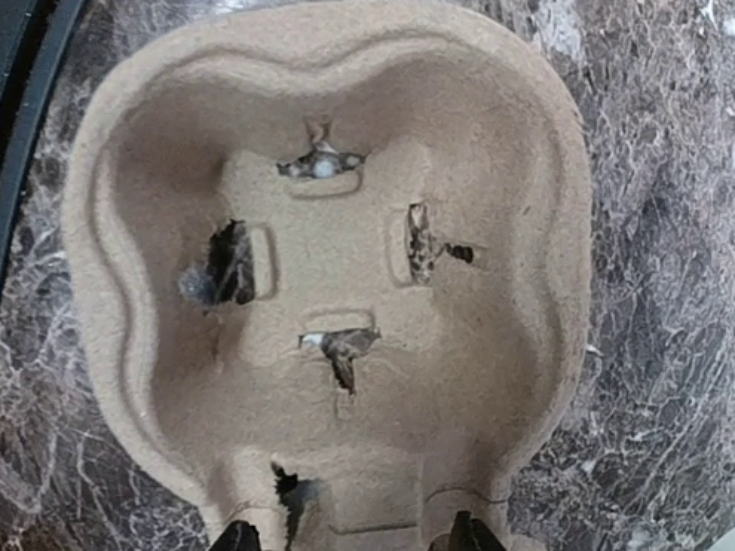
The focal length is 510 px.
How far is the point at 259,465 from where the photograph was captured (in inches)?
3.76

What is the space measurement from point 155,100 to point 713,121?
163mm

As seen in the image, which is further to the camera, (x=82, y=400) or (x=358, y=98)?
(x=82, y=400)

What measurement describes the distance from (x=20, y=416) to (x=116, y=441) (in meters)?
0.04

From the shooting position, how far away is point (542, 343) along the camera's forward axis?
90mm

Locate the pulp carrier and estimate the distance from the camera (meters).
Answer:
(339, 271), 0.136 meters

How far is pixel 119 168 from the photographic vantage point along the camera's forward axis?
0.09 m

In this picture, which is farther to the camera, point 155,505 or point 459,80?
point 155,505

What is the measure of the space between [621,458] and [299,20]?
0.17m

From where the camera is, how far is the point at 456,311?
124 millimetres

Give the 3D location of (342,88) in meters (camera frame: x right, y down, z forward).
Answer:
(-0.004, -0.034, 0.088)

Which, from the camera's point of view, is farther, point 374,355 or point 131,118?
point 374,355

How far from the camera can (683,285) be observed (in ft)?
0.48

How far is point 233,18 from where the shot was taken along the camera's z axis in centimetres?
8.1

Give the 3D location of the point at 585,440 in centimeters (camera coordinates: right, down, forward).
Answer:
(7.3, 5.4, 15.2)

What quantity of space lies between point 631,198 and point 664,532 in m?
0.14

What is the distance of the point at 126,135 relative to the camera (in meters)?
0.09

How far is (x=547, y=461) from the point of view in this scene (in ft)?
0.50
